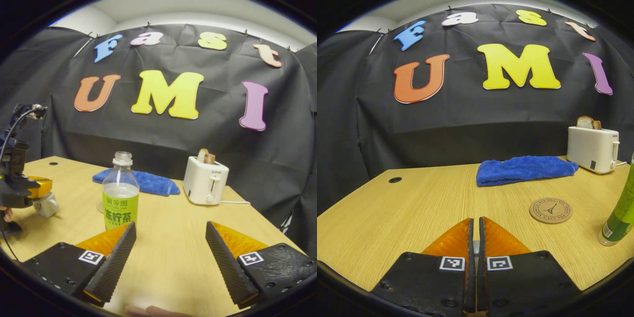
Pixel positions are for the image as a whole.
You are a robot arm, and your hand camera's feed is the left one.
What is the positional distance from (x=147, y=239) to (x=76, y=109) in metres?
0.96

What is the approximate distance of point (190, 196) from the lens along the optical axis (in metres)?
0.48

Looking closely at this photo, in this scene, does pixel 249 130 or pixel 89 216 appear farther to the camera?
pixel 249 130

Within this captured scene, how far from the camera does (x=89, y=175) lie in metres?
0.60

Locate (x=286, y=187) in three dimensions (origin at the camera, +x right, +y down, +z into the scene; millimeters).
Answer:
(673, 175, 505)

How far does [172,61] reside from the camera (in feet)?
2.15

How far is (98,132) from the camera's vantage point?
77.6 cm

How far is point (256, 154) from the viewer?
0.57 m

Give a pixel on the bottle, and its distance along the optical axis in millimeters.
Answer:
(120,199), 210 millimeters

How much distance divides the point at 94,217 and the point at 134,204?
0.17 meters

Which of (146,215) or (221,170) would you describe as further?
(221,170)

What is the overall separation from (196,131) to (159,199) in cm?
39.8

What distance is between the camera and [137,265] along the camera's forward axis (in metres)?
0.18

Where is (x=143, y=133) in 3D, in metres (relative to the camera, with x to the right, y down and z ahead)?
(-0.075, -0.144, 0.714)

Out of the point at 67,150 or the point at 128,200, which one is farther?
the point at 67,150

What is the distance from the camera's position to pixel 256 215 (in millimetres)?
379

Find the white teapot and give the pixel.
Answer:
(48,205)

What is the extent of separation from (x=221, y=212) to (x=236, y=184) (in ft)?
0.94

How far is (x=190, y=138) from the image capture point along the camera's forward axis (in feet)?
2.17
